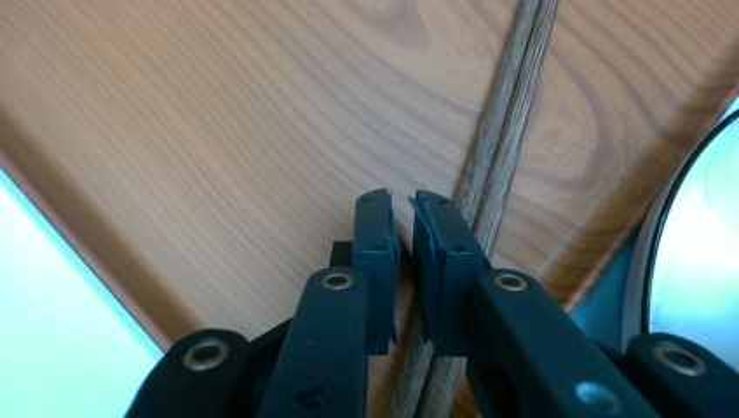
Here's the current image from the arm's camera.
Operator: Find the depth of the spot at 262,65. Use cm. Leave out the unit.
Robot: 12.4
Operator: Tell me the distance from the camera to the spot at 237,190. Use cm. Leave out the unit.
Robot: 11.4
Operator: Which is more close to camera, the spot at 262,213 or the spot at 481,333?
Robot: spot at 481,333
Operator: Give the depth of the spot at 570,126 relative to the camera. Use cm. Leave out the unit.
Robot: 13.1
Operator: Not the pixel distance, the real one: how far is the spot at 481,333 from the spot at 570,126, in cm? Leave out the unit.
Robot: 9.2
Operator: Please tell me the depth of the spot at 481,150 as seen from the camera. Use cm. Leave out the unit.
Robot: 12.5
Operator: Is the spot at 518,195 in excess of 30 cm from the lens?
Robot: No
